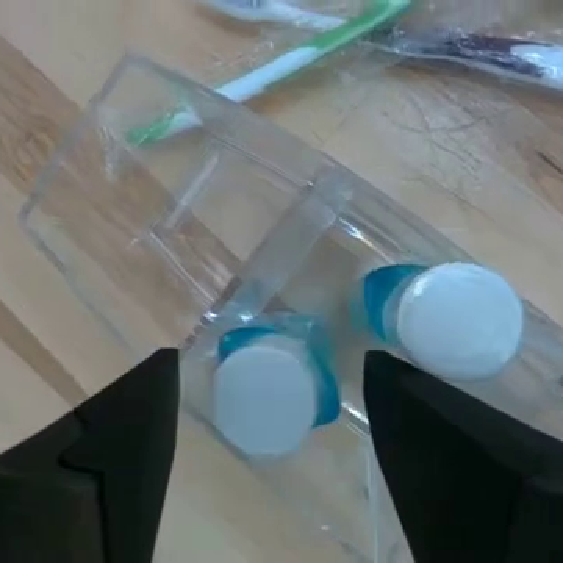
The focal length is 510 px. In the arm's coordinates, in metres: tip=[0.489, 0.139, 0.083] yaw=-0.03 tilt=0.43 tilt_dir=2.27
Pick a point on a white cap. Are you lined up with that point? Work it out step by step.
White cap: at (263, 377)
Going straight down, the gripper lands at: (272, 371)
Gap right in the picture ~ -0.001 m
Gap up in the picture ~ 0.000 m
Picture right, in the arm's axes = (cos(yaw), sin(yaw)) = (cos(-0.03), sin(-0.03)) = (1.000, -0.030)
Picture up, in the arm's axes = (-sin(yaw), cos(yaw)) = (0.030, 1.000)
Move = gap right * picture right + gap up * picture up = -0.001 * (1.000, -0.030) + 0.000 * (0.030, 1.000) = (-0.001, 0.000) m
New position = tip + move = (0.489, 0.139) + (-0.001, 0.000) = (0.488, 0.139) m
Distance to move = sqrt((-0.001)**2 + 0.000**2) = 0.001 m
Lined up (within 0.02 m)? 0.001 < 0.02, so yes
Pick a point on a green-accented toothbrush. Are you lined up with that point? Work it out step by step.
Green-accented toothbrush: at (246, 86)
Going straight down, the gripper lands at: (272, 371)
Gap right in the picture ~ -0.029 m
Gap up in the picture ~ 0.090 m
Picture right, in the arm's axes = (cos(yaw), sin(yaw)) = (cos(-0.03), sin(-0.03)) = (1.000, -0.030)
Picture up, in the arm's axes = (-sin(yaw), cos(yaw)) = (0.030, 1.000)
Move = gap right * picture right + gap up * picture up = -0.029 * (1.000, -0.030) + 0.090 * (0.030, 1.000) = (-0.026, 0.091) m
New position = tip + move = (0.489, 0.139) + (-0.026, 0.091) = (0.463, 0.230) m
Distance to move = sqrt((-0.026)**2 + 0.091**2) = 0.095 m
Lined up (within 0.02 m)? 0.095 >= 0.02, so no
